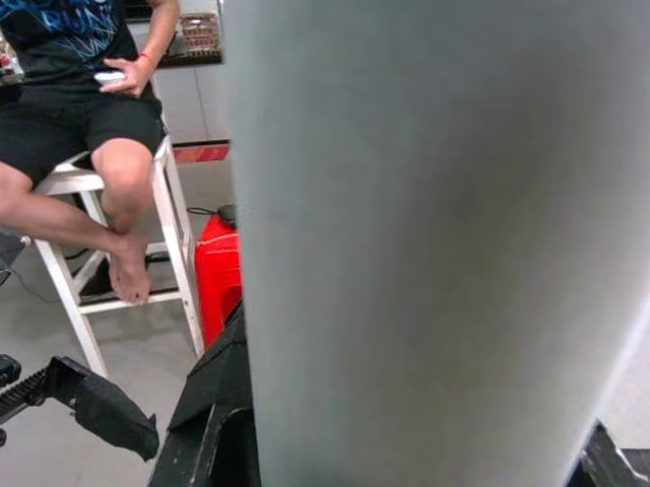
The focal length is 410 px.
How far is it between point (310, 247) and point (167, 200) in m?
1.08

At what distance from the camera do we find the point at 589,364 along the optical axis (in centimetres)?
5.1

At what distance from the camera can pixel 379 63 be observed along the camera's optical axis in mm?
43

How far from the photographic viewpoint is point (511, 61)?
4.1 cm

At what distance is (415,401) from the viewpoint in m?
0.05

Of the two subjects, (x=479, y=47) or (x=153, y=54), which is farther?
(x=153, y=54)

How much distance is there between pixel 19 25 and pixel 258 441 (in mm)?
1227

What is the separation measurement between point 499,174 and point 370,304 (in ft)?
0.07

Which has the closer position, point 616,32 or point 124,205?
point 616,32

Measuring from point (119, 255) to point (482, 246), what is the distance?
3.761 ft

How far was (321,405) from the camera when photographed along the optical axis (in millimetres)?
56

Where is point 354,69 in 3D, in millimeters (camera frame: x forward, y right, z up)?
(44, 3, 18)

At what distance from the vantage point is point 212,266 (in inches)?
40.61

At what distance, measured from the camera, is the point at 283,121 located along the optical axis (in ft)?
0.16

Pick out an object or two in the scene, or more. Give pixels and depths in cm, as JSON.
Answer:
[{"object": "person", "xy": [80, 111], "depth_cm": 97.3}, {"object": "white stool", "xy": [169, 242], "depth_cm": 109.6}, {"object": "red container", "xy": [218, 278], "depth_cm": 105.2}]

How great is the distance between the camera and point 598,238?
45mm

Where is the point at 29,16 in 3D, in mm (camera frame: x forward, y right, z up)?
(928, -667, 507)
